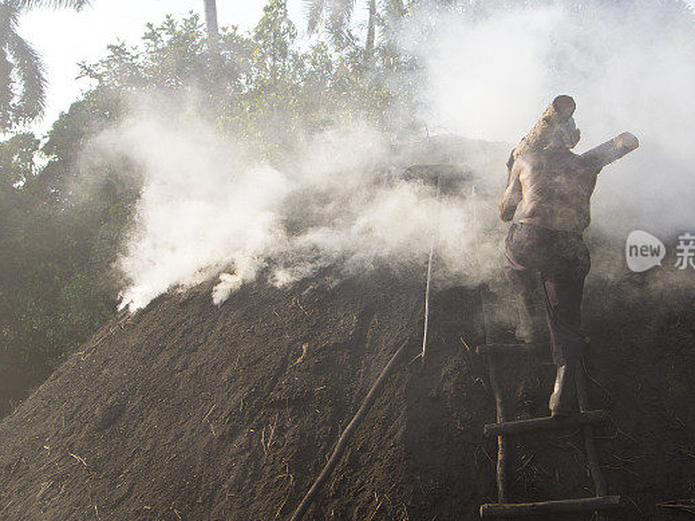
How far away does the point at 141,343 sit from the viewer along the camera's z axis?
19.2 feet

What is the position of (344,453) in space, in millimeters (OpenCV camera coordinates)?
(-13, 1160, 4015)

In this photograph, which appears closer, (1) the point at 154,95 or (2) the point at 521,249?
(2) the point at 521,249

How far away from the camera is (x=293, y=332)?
5.01 m

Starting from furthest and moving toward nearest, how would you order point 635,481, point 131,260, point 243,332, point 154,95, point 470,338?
point 154,95 → point 131,260 → point 243,332 → point 470,338 → point 635,481

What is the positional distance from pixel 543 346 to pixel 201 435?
92.4 inches

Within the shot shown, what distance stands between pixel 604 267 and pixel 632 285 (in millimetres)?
276

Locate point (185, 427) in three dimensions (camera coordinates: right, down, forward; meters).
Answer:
(-1.11, 1.15, 4.66)

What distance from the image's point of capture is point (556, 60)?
9541mm

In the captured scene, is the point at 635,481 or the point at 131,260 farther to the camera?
the point at 131,260

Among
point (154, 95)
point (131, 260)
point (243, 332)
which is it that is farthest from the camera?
point (154, 95)

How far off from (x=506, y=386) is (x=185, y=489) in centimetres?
210

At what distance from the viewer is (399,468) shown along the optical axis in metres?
3.82

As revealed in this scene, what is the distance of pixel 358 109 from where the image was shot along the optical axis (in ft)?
38.4

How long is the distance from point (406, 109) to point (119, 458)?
27.2 ft

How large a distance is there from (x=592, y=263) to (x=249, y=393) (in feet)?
9.33

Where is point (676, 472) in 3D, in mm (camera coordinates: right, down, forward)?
(1857, 1193, 3649)

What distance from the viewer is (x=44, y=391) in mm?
6241

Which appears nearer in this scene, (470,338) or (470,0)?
(470,338)

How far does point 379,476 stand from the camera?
3822 mm

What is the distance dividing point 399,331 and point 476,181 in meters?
2.18

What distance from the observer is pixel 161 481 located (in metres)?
4.32

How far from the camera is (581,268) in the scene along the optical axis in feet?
12.9
